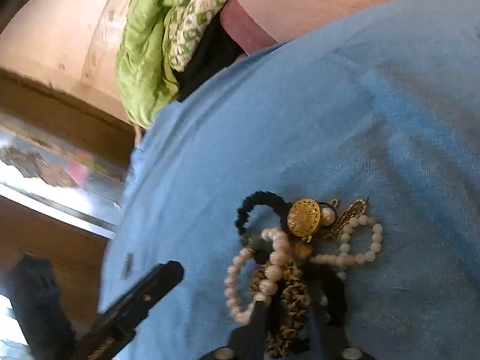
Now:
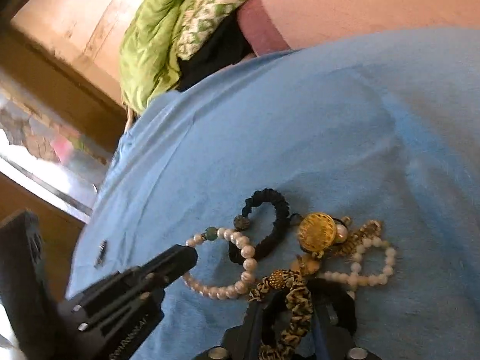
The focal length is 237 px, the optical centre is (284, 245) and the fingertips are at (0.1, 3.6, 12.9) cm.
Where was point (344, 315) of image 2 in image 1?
[334, 300]
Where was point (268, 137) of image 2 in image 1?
[262, 134]
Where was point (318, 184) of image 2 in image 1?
[307, 172]
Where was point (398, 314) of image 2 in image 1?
[389, 290]
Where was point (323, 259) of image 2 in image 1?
[313, 243]
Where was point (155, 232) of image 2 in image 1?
[172, 238]
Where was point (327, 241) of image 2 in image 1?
[313, 225]
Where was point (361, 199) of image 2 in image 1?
[347, 180]
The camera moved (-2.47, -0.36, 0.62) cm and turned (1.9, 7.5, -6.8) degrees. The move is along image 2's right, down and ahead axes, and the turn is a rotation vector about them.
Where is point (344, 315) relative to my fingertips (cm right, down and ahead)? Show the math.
In image 1: (334, 300)
Lens distortion: small
Without the rotation = (334, 300) rotated by (-1.9, -7.5, 6.8) degrees = (295, 311)
Parallax in x = 295 - 344 = -49 px
Pixels from centre = 295 - 284 = 11 px
Depth = (focal length · move right - pixels from centre · move ahead) / parallax = (237 · (-2.47) - 11 · 0.62) / (-49) = (-585.39 - 6.82) / (-49) = -592.21 / (-49) = 12.1 cm
Right of the camera ≈ 3.2 cm
Down from the camera ≈ 3.8 cm
From the fingertips = (right, down, depth) - fingertips = (3.2, 3.8, 12.1) - (0.1, 3.6, 12.9) = (3.1, 0.2, -0.8) cm
Between the fingers? maybe
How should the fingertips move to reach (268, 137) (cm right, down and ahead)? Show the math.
In image 1: (262, 134)
Lens distortion: small
Without the rotation = (262, 134) rotated by (-1.9, -7.5, 6.8) degrees = (244, 138)
Parallax in x = 244 - 268 = -24 px
Pixels from centre = 244 - 284 = -40 px
Depth = (focal length · move right - pixels from centre · move ahead) / parallax = (237 · (-2.47) - (-40) · 0.62) / (-24) = (-585.39 - (-24.8)) / (-24) = -560.59 / (-24) = 23.4 cm
Right of the camera ≈ -1.7 cm
Down from the camera ≈ -11.5 cm
From the fingertips = (right, down, depth) - fingertips = (-1.7, -11.5, 23.4) - (0.1, 3.6, 12.9) = (-1.8, -15.1, 10.5) cm
Between the fingers? no
